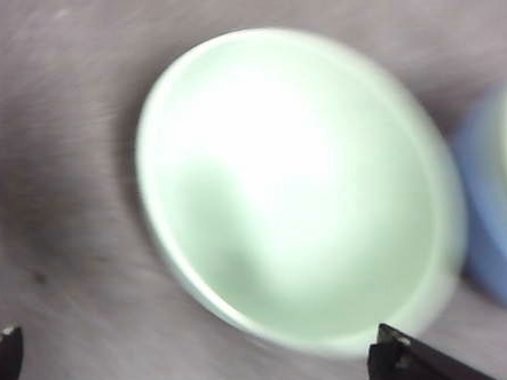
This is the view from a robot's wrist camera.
### Sideways distance, fingertips to the blue bowl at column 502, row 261? Roughly is fine. Write numbers in words.
One hundred forty-four millimetres to the right.

### remaining fingertip advance to the blue bowl? Roughly is fine. Write numbers in words.
One hundred thirteen millimetres.

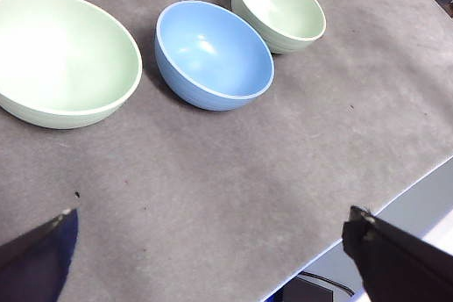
### Sideways distance, fingertips to the blue bowl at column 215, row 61? Roughly is fine. Write numbers in words.
Three millimetres to the right.

### remaining fingertip advance to the blue bowl? Roughly is fine. Write numbers in words.
Three hundred sixty-eight millimetres.

